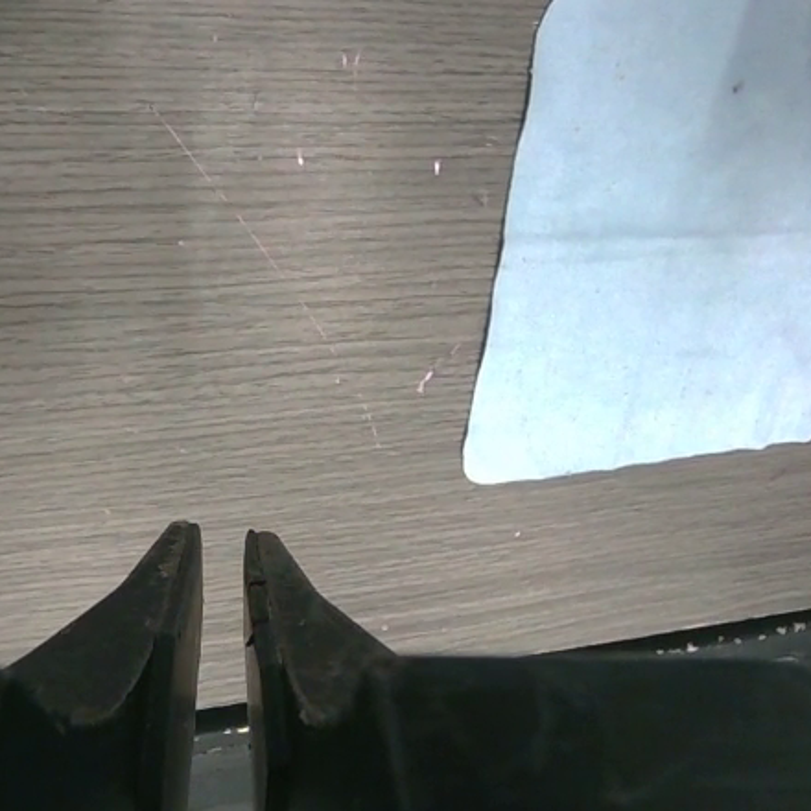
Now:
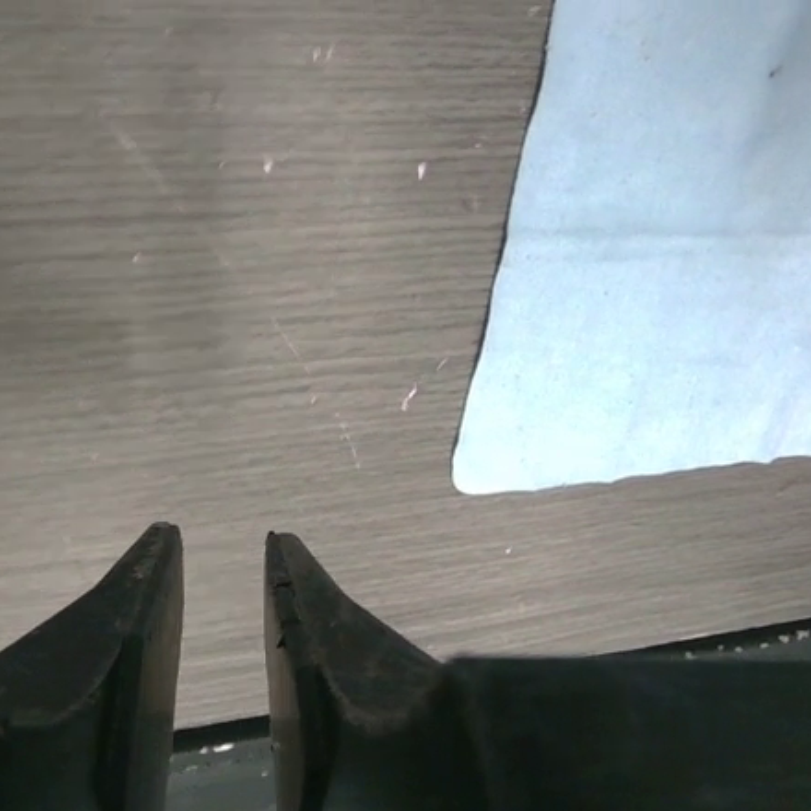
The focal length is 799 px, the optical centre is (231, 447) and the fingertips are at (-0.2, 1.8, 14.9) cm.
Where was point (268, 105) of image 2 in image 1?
[301, 105]
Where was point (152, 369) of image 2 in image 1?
[191, 347]
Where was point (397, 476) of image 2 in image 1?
[414, 457]
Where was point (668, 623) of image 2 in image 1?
[669, 612]
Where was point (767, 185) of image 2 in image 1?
[740, 189]
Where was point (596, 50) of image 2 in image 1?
[576, 73]
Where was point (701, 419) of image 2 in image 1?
[694, 408]
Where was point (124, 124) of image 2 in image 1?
[175, 119]
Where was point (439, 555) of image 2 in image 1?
[453, 537]
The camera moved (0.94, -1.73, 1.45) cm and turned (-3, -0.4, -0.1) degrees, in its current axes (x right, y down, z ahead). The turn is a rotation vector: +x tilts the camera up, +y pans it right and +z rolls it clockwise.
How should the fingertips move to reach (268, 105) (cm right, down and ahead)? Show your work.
In image 1: (301, 105)
Lens distortion: small
Without the rotation = (301, 105) rotated by (3, 0.4, 0.1) degrees = (309, 54)
Disparity in y = 54 − 105 = -51 px
Pixels from centre = 54 − 447 = -393 px
Depth = (focal length × move down − pixels from centre × move ahead) ÷ disparity = (799 × (-1.73) − (-393) × 1.45) ÷ (-51) = (-1382.27 − (-569.85)) ÷ (-51) = -812.42 ÷ (-51) = 15.9 cm
Right of the camera = (x − centre x) × depth ÷ focal length = (268 − 231) × 15.9 ÷ 799 = 0.7 cm
Down from the camera = (y − centre y) × depth ÷ focal length = (105 − 447) × 15.9 ÷ 799 = -6.8 cm
Offset = (right, down, depth) − fingertips = (0.7, -6.8, 15.9) − (-0.2, 1.8, 14.9) = (0.9, -8.6, 1.0) cm
Between the fingers? no
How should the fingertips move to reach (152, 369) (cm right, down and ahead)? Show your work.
In image 1: (191, 347)
Lens distortion: small
Without the rotation = (191, 347) rotated by (3, 0.4, 0.1) degrees = (197, 304)
Disparity in y = 304 − 369 = -65 px
Pixels from centre = 304 − 447 = -143 px
Depth = (focal length × move down − pixels from centre × move ahead) ÷ disparity = (799 × (-1.73) − (-143) × 1.45) ÷ (-65) = (-1382.27 − (-207.35)) ÷ (-65) = -1174.92 ÷ (-65) = 18.1 cm
Right of the camera = (x − centre x) × depth ÷ focal length = (152 − 231) × 18.1 ÷ 799 = -1.8 cm
Down from the camera = (y − centre y) × depth ÷ focal length = (369 − 447) × 18.1 ÷ 799 = -1.8 cm
Offset = (right, down, depth) − fingertips = (-1.8, -1.8, 18.1) − (-0.2, 1.8, 14.9) = (-1.6, -3.6, 3.2) cm
Between the fingers? no
